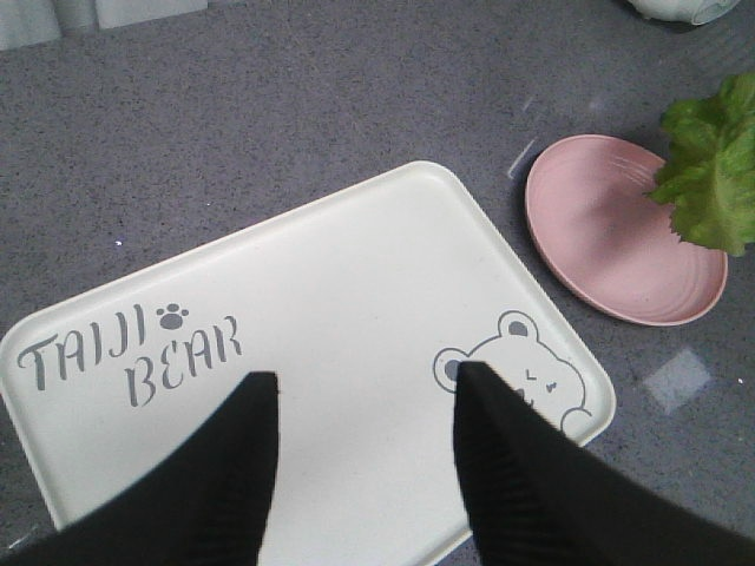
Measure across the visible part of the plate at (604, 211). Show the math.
True size ≈ 19.4 cm
Edge pixels: (558, 142), (679, 323)
Apparent size = √((679 - 558)² + (323 - 142)²) = 218 px
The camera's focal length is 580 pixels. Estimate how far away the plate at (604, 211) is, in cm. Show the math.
Depth = focal length · true size / apparent size = 580 · 19.4 / 218 = 51.6 cm
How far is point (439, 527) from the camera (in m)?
0.390
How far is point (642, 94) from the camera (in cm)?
66.7
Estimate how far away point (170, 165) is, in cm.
48.0
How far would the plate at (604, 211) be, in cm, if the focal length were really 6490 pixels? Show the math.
Depth = focal length · true size / apparent size = 6490 · 19.4 / 218 = 577.6 cm
